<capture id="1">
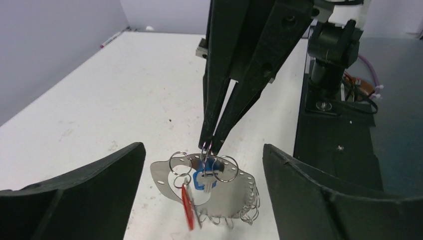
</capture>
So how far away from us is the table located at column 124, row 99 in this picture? 56.1 cm
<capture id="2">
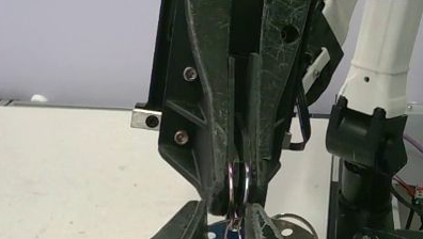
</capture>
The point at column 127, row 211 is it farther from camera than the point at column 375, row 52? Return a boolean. True
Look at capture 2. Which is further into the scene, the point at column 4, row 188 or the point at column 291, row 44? The point at column 4, row 188
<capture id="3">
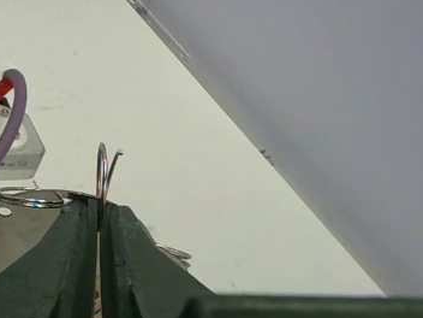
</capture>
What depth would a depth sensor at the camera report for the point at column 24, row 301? 7.8 cm
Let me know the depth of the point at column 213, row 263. 56.6 cm
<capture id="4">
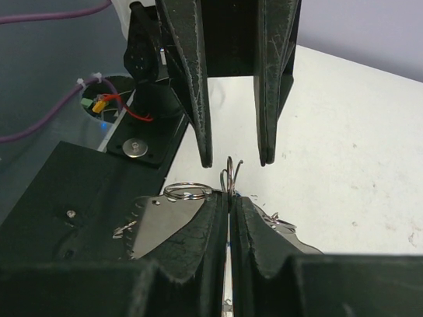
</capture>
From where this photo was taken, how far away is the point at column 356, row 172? 45.8 cm
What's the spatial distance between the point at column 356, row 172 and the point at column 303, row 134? 9.3 cm
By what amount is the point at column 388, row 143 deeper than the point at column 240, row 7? 32.4 cm
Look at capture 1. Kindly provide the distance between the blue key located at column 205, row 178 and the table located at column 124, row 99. 44.5 cm
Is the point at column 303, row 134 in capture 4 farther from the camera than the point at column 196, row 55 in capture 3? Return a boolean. False
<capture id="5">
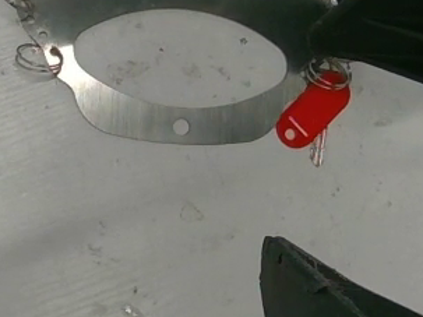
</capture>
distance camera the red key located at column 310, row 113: 33.6 cm
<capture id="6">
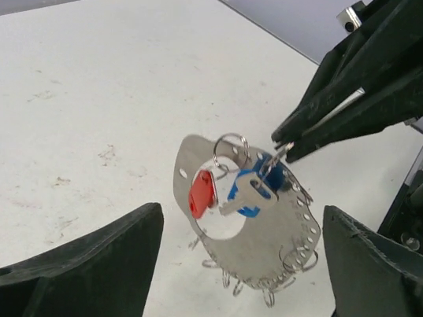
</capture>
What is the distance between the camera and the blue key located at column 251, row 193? 18.3 cm
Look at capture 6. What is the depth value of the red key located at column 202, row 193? 19.4 cm
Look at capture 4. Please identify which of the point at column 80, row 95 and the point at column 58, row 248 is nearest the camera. The point at column 58, row 248
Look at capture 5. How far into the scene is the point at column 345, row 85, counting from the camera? 33.7 cm
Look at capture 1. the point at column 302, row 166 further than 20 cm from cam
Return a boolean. False
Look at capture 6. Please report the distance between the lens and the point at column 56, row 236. 38.9 cm
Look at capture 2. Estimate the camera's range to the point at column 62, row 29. 93.8 cm
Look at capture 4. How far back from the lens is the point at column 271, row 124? 14.9 cm
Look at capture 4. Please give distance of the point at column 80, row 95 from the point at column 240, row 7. 34.3 cm
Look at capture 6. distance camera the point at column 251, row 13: 90.1 cm
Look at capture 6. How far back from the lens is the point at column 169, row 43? 69.0 cm
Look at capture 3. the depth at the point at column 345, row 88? 71.3 cm
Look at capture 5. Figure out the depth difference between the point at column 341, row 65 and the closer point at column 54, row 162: 5.0 cm
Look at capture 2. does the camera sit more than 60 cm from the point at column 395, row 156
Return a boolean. False
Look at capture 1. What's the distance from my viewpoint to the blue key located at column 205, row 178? 18.8 cm
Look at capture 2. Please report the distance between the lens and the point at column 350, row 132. 51.2 cm
